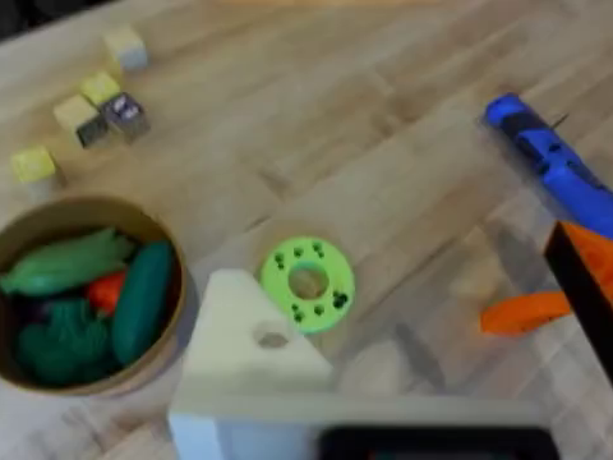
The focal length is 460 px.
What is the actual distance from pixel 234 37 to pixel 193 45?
0.051m

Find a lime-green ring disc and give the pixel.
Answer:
[307,281]

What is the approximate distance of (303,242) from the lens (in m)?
0.448

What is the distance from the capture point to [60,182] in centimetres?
45.1

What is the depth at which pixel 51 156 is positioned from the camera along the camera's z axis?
0.468 m

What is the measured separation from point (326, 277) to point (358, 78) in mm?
280

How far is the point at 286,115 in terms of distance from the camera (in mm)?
537

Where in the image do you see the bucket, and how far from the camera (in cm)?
[70, 203], 34.8 cm

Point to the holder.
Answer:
(249,352)

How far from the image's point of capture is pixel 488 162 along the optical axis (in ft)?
1.837

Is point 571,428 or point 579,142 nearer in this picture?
point 571,428

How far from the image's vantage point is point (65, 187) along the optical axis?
0.457m

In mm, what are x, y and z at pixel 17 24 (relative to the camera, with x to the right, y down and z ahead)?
(-929, -659, 1556)

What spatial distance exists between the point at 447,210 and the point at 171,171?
30.0cm

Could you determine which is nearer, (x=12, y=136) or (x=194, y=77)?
(x=12, y=136)

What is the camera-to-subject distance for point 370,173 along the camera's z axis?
20.56 inches

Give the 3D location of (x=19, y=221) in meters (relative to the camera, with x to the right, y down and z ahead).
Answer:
(-0.200, -0.006, 0.337)

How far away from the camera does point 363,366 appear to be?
423 mm

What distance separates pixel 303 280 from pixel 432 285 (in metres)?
0.135

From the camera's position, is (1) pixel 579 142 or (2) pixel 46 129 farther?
(1) pixel 579 142
